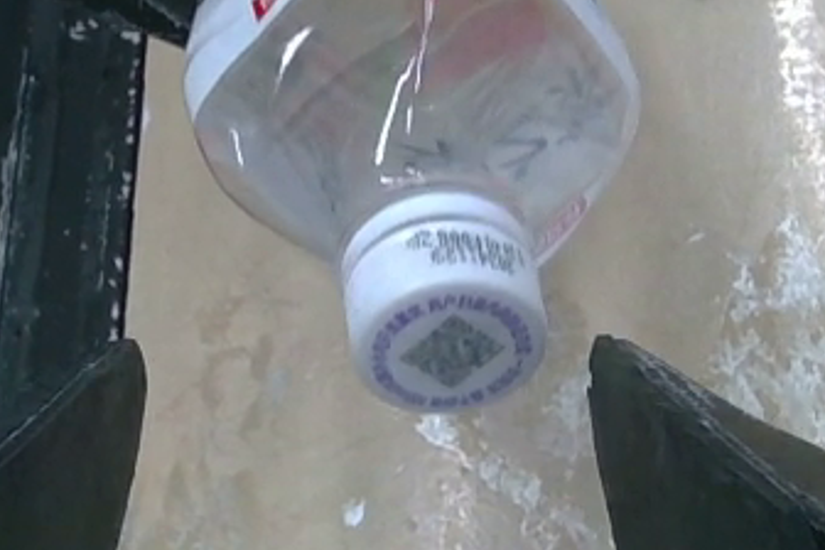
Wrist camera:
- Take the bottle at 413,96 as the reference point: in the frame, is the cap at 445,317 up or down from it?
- Down
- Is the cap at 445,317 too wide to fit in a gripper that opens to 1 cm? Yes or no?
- Yes
